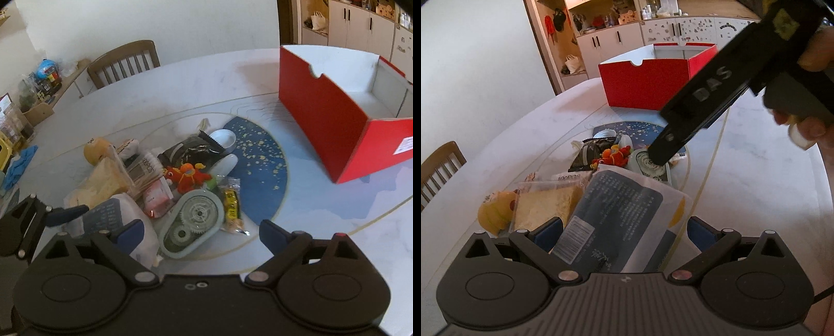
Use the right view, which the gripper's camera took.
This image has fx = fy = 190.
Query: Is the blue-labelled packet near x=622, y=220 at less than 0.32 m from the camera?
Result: Yes
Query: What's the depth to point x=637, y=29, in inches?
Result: 66.9 in
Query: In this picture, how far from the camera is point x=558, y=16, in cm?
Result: 216.5 cm
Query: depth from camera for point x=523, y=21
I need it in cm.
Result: 89.0 cm
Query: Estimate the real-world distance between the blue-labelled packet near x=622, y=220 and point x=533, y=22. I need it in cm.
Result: 340.7 cm
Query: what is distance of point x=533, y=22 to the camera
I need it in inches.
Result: 82.2 in
